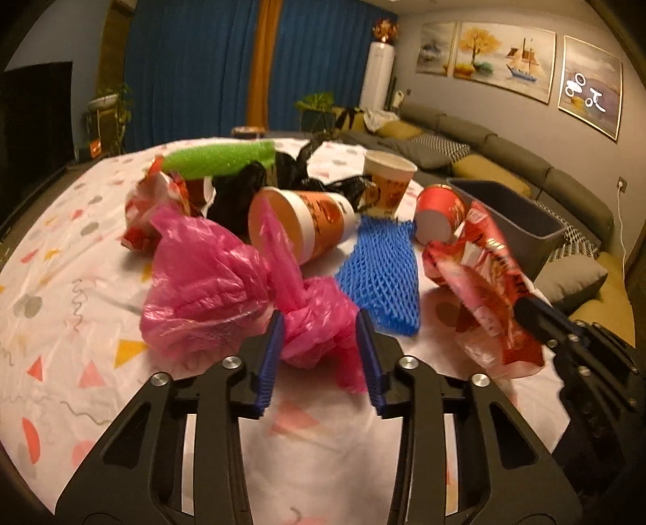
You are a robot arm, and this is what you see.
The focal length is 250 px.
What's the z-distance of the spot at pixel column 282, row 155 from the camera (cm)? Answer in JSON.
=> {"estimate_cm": 25.6}
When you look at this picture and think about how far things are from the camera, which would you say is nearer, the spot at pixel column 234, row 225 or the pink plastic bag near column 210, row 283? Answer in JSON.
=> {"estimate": "pink plastic bag near column 210, row 283"}
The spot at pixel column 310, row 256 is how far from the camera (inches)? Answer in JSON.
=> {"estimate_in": 7.6}
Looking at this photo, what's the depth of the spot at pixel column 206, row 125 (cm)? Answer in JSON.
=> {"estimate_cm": 258.5}
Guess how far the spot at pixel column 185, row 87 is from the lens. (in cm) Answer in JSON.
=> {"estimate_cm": 216.0}
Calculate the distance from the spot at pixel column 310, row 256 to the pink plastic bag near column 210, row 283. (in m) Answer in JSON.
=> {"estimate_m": 0.086}
